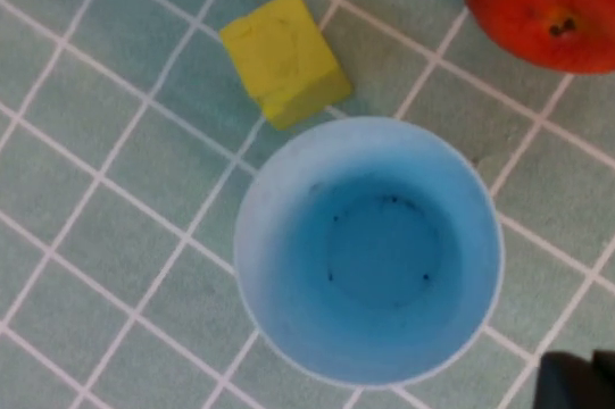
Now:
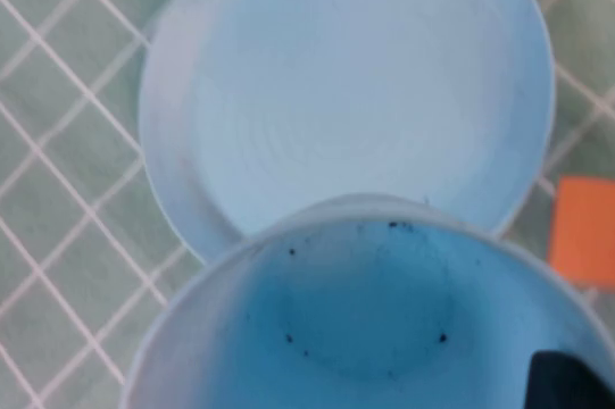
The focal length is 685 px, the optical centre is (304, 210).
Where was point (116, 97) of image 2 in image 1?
out of view
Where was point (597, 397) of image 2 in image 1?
on the gripper
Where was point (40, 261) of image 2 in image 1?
out of view
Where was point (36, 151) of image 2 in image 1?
out of view
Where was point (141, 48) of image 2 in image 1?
out of view
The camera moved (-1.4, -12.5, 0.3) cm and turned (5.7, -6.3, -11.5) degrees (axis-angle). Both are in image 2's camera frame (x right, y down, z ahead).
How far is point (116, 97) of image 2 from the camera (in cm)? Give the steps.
Same point in image 1: out of view, so can't triangulate
Depth by eye ≈ 37.3 cm
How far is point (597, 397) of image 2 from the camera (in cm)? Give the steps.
Same point in image 1: it moves with the camera, so can't triangulate
Depth by eye ≈ 9.5 cm
